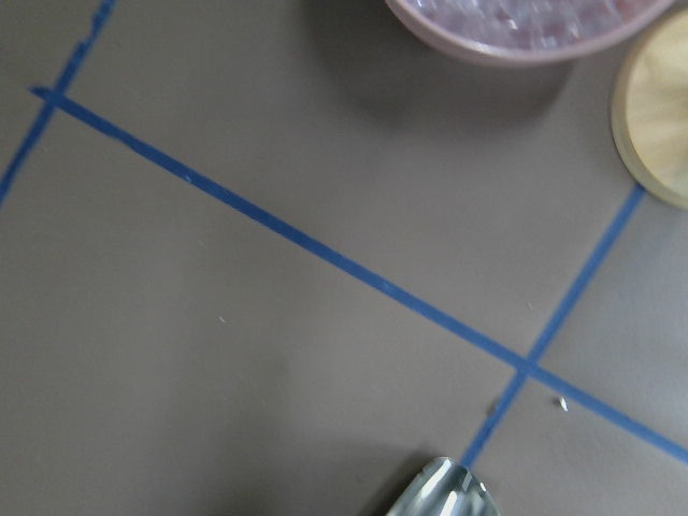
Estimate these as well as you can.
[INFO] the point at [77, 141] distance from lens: 0.357 m
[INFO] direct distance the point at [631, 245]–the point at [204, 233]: 0.311 m
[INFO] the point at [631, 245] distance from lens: 0.363 m
